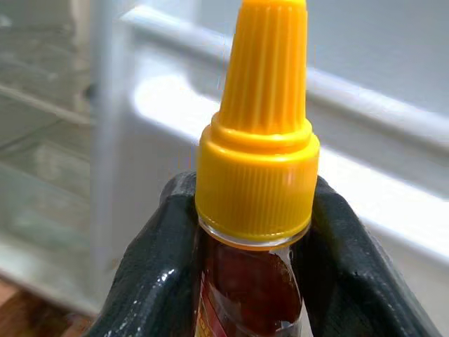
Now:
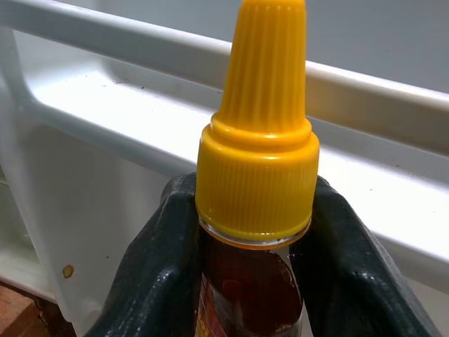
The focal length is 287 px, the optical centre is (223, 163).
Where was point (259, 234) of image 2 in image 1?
moved
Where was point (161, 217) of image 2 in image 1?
on the gripper
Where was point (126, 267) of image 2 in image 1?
on the gripper
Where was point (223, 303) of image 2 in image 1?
on the gripper
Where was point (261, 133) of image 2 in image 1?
moved
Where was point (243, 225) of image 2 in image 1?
moved
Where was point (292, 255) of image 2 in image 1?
on the gripper
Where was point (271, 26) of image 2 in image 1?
moved
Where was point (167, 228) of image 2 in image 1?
on the gripper
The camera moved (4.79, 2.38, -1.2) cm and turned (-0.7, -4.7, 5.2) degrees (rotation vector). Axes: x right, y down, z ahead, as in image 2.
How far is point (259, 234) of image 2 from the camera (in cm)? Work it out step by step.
Match in image 1: it moved, so can't triangulate
Depth ≈ 6.0 cm
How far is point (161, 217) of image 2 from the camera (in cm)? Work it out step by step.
Match in image 1: it moves with the camera, so can't triangulate
Depth ≈ 6.5 cm
